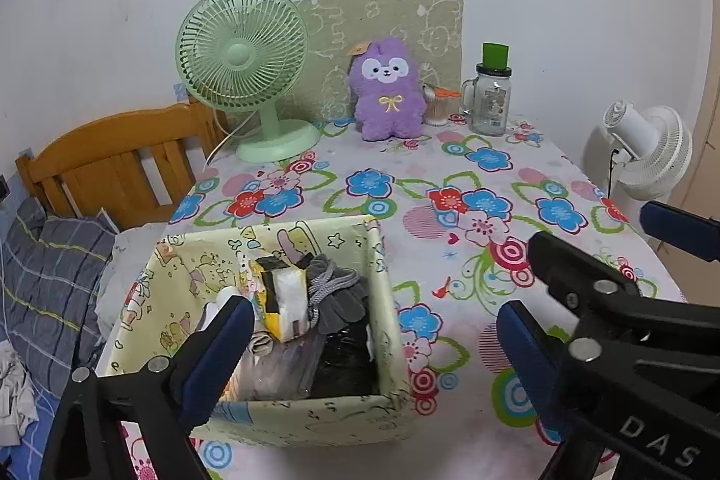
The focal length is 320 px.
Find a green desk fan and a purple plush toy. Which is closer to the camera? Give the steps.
Green desk fan: pixel (241, 51), depth ≈ 39.3 cm
Purple plush toy: pixel (382, 77), depth ≈ 56.6 cm
Comparison: 39.3 < 56.6
Answer: green desk fan
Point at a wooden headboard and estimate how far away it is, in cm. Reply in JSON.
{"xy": [113, 187], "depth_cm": 70.6}
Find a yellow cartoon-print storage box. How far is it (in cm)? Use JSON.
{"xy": [187, 270], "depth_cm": 25.6}
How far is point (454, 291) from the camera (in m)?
0.307
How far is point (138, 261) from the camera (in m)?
0.455
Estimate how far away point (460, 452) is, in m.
0.178
